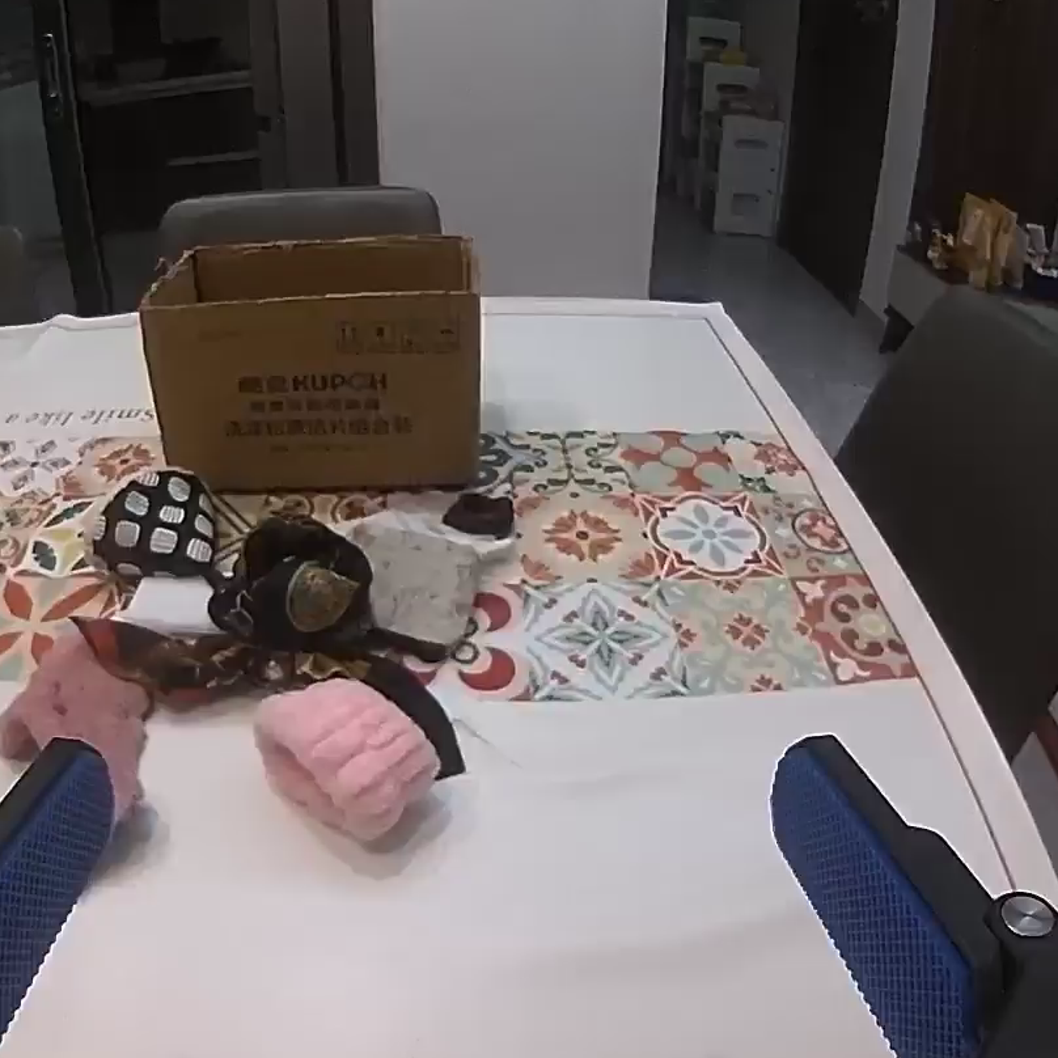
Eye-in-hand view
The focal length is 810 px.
- Is the dusty-pink knitted cloth near column 346, row 754 lost if only the left half of the frame is kept?
= no
- The cardboard box near column 301, row 365 is bigger than the dusty-pink knitted cloth near column 346, row 754 in real life: false or true?
= true
- Held at the same distance in front of a wrist camera, which would block more of the view, the cardboard box near column 301, row 365 or the dusty-pink knitted cloth near column 346, row 754?
= the cardboard box
